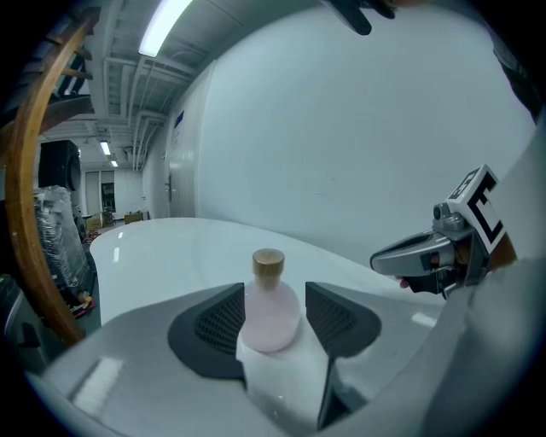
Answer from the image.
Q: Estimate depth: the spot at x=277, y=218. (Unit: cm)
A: 50.1 centimeters
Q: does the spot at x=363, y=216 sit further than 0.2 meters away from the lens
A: Yes
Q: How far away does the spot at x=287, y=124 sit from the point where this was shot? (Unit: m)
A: 0.414 meters
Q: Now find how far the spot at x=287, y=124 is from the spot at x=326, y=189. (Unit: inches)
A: 11.3 inches
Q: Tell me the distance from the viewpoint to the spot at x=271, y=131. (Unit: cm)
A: 45.4 centimeters
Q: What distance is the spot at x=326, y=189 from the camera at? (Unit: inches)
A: 15.2 inches
